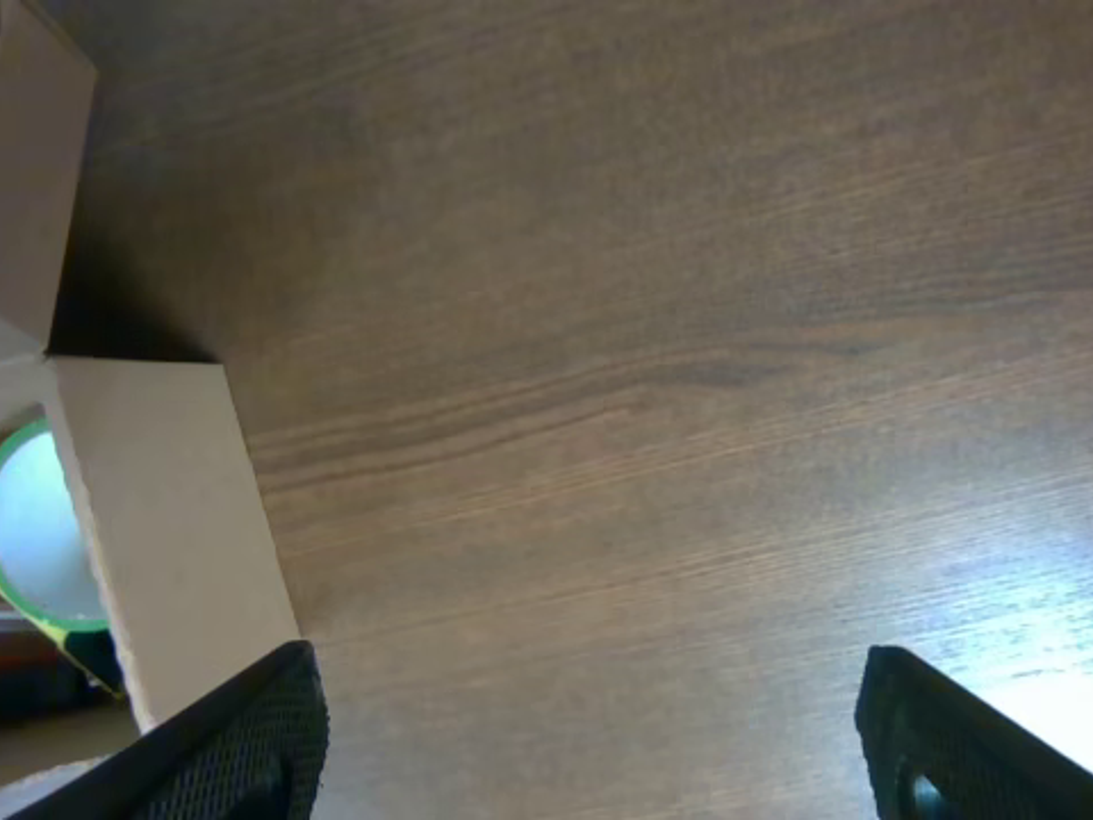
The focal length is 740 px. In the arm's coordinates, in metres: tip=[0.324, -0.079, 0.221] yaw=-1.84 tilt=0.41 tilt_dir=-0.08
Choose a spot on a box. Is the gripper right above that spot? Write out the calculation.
Box: at (185, 572)
Where the gripper would land: (643, 475)
Offset right in the image ≈ -0.175 m
Offset up in the image ≈ -0.034 m
Image right, in the arm's axes = (cos(yaw), sin(yaw)) = (cos(-1.84), sin(-1.84)) = (-0.266, -0.964)
Image up, in the arm's axes = (-sin(yaw), cos(yaw)) = (0.964, -0.266)
Move = offset right × image right + offset up × image up = -0.175 × (-0.266, -0.964) + (-0.034) × (0.964, -0.266) = (0.014, 0.178) m
Target = tip + move = (0.324, -0.079) + (0.014, 0.178) = (0.338, 0.099) m
Length of the move = √(0.014² + 0.178²) = 0.179 m
Lined up (within 0.02 m)? 0.179 ≥ 0.02, so no
